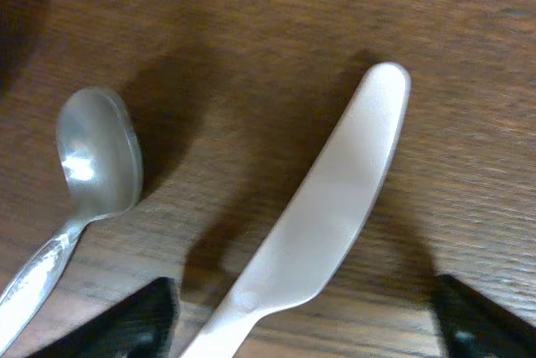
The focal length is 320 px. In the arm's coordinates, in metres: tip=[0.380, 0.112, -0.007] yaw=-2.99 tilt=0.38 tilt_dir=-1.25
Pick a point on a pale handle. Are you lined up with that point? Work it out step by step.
Pale handle: pixel (26, 292)
Where the gripper would land: (303, 292)
Gap right in the image ≈ -0.090 m
Gap up in the image ≈ -0.005 m
Image right, in the arm's axes = (cos(yaw), sin(yaw)) = (cos(-2.99), sin(-2.99)) = (-0.989, -0.151)
Image up, in the arm's axes = (-sin(yaw), cos(yaw)) = (0.151, -0.989)
Move = gap right · image right + gap up · image up = -0.090 · (-0.989, -0.151) + (-0.005) · (0.151, -0.989) = (0.088, 0.019) m
New position = tip + move = (0.380, 0.112) + (0.088, 0.019) = (0.468, 0.131) m
Length of the move = √(0.088² + 0.019²) = 0.090 m
Lined up (within 0.02 m)? 0.090 ≥ 0.02, so no
